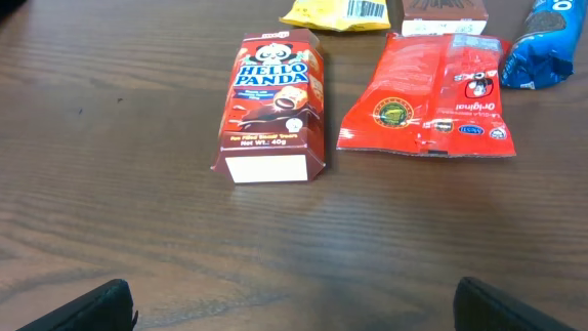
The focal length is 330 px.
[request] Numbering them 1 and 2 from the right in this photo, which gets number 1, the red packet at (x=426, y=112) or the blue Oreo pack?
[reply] the blue Oreo pack
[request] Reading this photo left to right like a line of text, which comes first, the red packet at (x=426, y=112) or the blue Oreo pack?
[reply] the red packet
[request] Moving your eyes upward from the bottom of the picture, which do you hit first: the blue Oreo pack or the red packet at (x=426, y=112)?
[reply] the red packet
